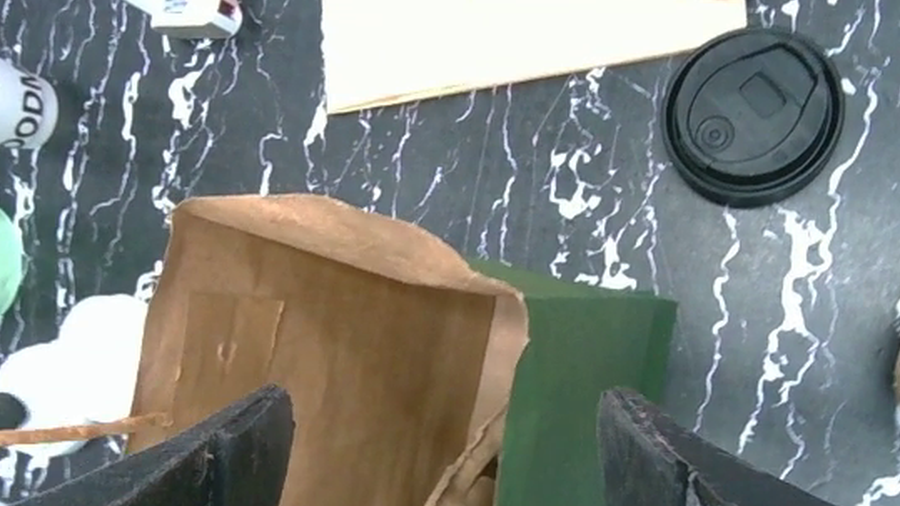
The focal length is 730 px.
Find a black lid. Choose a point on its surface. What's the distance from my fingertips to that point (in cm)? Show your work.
Where the fingertips would meet: at (438, 400), depth ≈ 14.9 cm
Black lid: at (753, 107), depth ≈ 35.9 cm
Ahead = object depth - fingertip depth = 35.9 - 14.9 = 21.0 cm
Right of the fingertips ≈ 14.6 cm
Down from the fingertips ≈ -12.1 cm
Total distance = sqrt(ahead^2 + right^2 + down^2) = sqrt(21.0^2 + 14.6^2 + (-12.1)^2) = 28.3 cm
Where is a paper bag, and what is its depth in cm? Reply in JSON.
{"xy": [341, 319], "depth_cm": 29.3}
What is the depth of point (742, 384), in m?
0.40
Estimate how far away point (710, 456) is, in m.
0.10
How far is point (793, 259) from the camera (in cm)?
38.5
